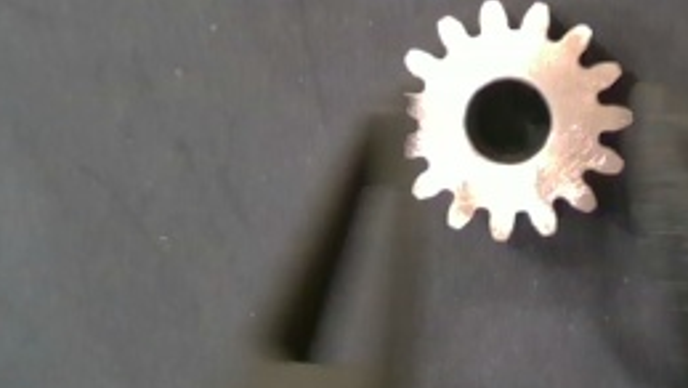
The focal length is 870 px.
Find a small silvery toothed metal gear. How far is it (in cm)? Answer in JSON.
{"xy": [516, 123], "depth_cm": 16.7}
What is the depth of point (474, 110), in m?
0.154
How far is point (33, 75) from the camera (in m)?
0.182
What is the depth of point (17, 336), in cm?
18.9
